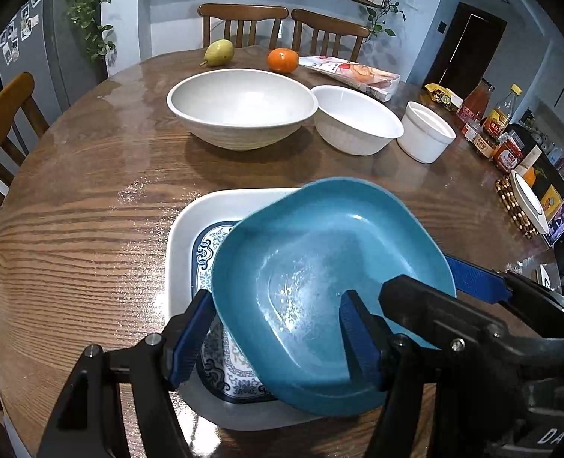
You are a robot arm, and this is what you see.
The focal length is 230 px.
(1) Which is nearer to us in this shot, the point at [143, 71] or the point at [417, 192]?
Solution: the point at [417, 192]
(2) Which is nearer to us in this shot, the point at [245, 195] or the point at [283, 91]?
Solution: the point at [245, 195]
(3) Which is nearer to us in this shot, the point at [348, 197] or the point at [273, 137]?
Solution: the point at [348, 197]
(4) How far away does the point at [115, 77] sit from the point where this was shot?
Solution: 32.3 cm
(5) What is the direct line distance between the point at [143, 71] and the point at [348, 197]?
Solution: 50.1 cm
(6) Estimate the distance that separates the point at [283, 91] and the point at [273, 137].
Solution: 9.2 cm
